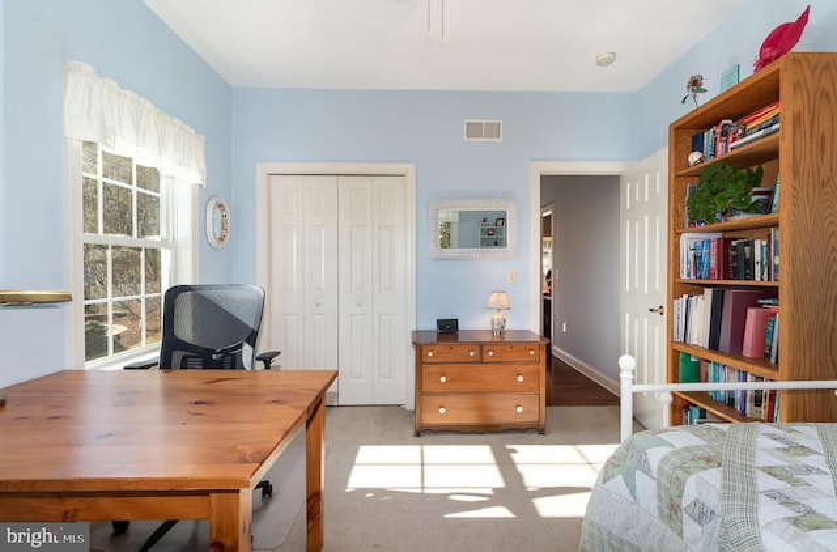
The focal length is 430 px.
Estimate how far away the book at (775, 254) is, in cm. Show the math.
Edge pixels: (774, 228), (774, 281)
Physical size ≈ 22.6 cm
Size in the image = 281 − 228 = 53 px
Distance from the camera = focal length × physical size ÷ size in the image = 430 × 22.6 ÷ 53 = 183.4 cm
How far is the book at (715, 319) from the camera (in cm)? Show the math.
Edge pixels: (718, 288), (712, 349)
Physical size ≈ 31.8 cm
Size in the image = √((718 − 712)² + (349 − 288)²) = 61 px
Distance from the camera = focal length × physical size ÷ size in the image = 430 × 31.8 ÷ 61 = 224.2 cm
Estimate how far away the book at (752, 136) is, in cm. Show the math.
Edge pixels: (729, 147), (779, 127)
Physical size ≈ 24.4 cm
Size in the image = √((779 − 729)² + (147 − 127)²) = 54 px
Distance from the camera = focal length × physical size ÷ size in the image = 430 × 24.4 ÷ 54 = 194.3 cm
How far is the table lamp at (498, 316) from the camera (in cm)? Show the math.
Edge pixels: (498, 291), (498, 335)
Physical size ≈ 34.0 cm
Size in the image = 335 − 291 = 44 px
Distance from the camera = focal length × physical size ÷ size in the image = 430 × 34.0 ÷ 44 = 332.3 cm
